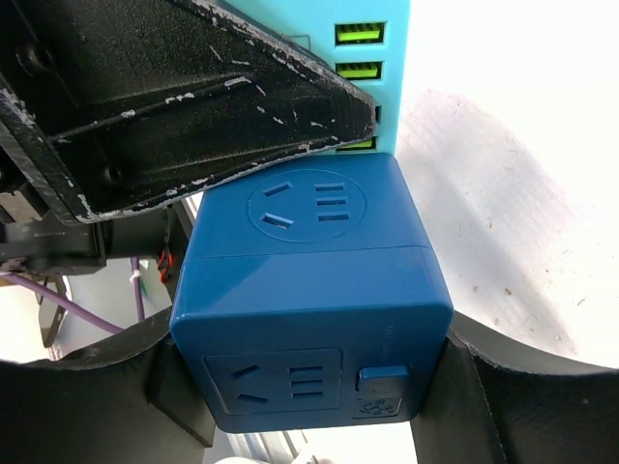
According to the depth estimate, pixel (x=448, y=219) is 20 cm from the camera.
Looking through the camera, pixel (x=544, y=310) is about 17 cm away.
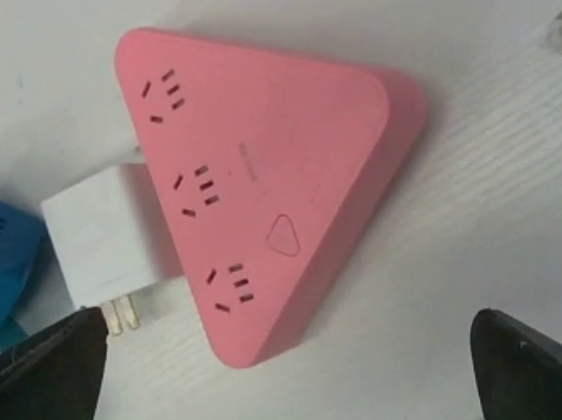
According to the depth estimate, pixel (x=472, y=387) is 26 cm from the camera.
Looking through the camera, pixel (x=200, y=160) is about 26 cm away.
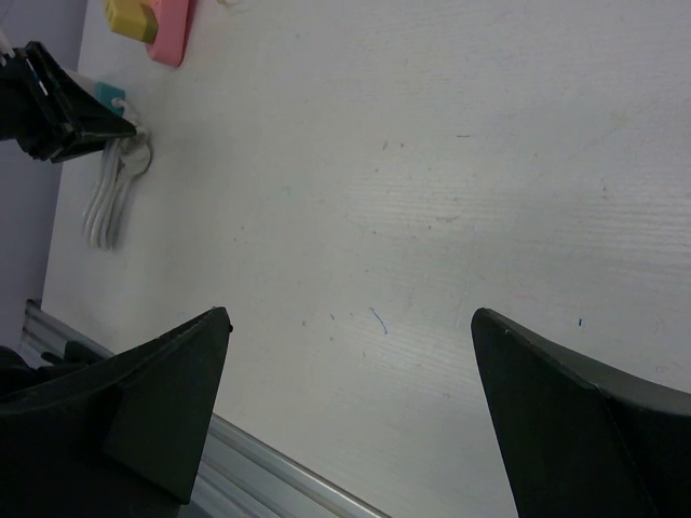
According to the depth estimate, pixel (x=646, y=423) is 6 cm from the camera.
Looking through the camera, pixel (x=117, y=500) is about 8 cm away.
